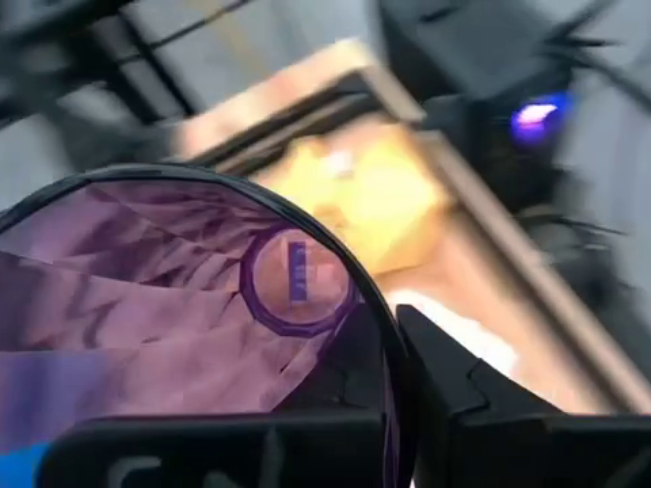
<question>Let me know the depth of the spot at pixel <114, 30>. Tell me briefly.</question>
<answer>Roughly 0.947m.</answer>
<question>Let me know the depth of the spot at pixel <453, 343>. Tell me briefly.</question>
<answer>Roughly 0.082m.</answer>
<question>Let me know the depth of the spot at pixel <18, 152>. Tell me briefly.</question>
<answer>Roughly 2.423m.</answer>
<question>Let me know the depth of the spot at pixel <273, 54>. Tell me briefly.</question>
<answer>Roughly 2.315m.</answer>
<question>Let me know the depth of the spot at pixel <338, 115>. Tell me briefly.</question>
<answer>Roughly 0.663m.</answer>
